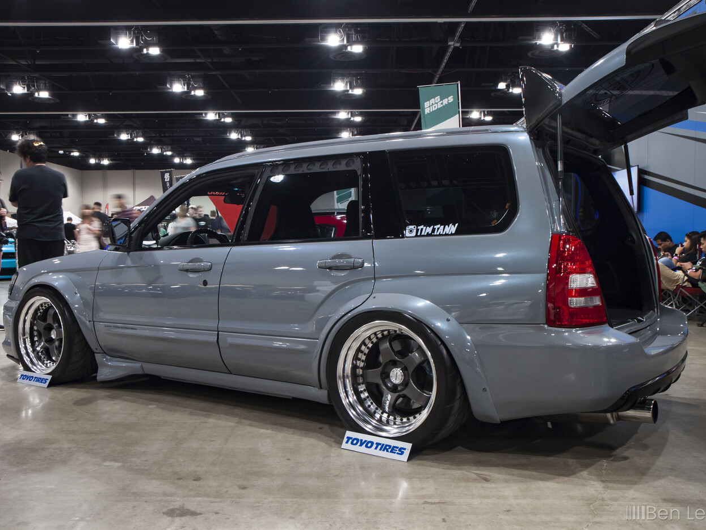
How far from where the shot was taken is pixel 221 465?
2457 mm

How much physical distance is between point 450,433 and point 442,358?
37cm

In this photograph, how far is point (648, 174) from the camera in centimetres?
1197

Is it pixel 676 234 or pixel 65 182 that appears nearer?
pixel 65 182

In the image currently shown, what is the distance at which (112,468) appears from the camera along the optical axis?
2422 mm

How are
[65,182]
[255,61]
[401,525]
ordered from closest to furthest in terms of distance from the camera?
1. [401,525]
2. [65,182]
3. [255,61]

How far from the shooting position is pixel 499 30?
11462mm

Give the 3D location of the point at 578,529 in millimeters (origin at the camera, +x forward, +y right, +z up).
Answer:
(1880, 771, -904)

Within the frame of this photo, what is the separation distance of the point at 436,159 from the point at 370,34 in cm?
979

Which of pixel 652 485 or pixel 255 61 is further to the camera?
pixel 255 61

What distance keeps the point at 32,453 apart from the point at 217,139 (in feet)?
71.5

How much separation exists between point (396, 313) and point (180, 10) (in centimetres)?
760

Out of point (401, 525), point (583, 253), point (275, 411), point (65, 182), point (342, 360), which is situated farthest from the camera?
point (65, 182)

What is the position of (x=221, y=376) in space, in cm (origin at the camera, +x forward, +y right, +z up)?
(317, -77, -65)

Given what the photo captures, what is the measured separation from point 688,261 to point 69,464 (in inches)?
353

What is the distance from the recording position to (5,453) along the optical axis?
2605 millimetres

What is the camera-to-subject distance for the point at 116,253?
11.6 feet

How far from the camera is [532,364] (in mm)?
2261

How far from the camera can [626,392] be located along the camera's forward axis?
2.23 meters

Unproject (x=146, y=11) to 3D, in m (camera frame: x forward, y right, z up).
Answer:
(8.25, -3.16, 3.87)

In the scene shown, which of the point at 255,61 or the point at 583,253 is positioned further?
the point at 255,61

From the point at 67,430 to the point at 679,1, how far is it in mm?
9317

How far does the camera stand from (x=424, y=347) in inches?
97.4
